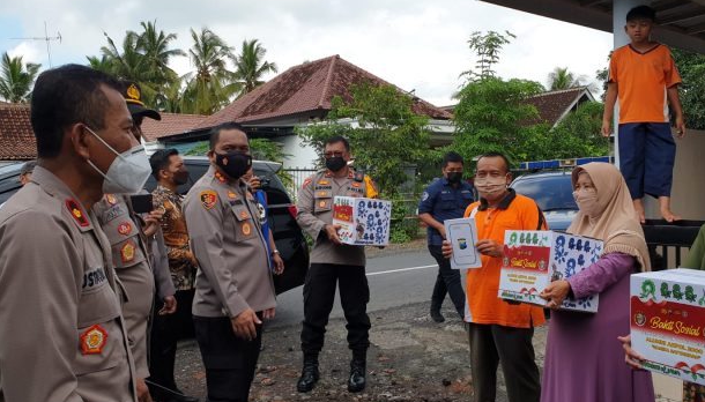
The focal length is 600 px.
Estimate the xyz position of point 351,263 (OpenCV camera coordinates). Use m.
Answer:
(0.00, 0.51, 4.81)

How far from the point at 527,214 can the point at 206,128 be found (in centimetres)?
1764

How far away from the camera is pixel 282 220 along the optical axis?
21.7 feet

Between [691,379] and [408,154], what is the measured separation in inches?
543

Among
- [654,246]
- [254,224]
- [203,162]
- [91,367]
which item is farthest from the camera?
[203,162]

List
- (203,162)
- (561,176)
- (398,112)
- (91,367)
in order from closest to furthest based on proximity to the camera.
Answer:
(91,367) → (203,162) → (561,176) → (398,112)

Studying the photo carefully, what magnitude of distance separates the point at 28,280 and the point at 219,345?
202 centimetres

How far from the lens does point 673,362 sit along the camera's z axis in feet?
7.44

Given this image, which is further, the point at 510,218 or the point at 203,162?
the point at 203,162

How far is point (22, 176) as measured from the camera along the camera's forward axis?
14.7 feet

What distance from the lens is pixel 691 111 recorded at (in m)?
16.9

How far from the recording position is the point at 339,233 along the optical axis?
4.66m

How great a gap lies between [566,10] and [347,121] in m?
10.4

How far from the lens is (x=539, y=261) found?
2.98 metres

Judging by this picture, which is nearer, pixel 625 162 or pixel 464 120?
pixel 625 162

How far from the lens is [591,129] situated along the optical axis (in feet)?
66.7

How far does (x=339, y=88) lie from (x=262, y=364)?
18.0 m

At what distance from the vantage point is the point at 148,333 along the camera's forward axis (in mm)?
2979

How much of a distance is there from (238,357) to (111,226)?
101 cm

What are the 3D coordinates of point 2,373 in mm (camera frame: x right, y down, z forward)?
(-808, 399, 1367)

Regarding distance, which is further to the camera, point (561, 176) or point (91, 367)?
point (561, 176)

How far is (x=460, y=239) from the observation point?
378 centimetres

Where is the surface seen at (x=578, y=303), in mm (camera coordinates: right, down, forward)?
(1095, 496, 2897)
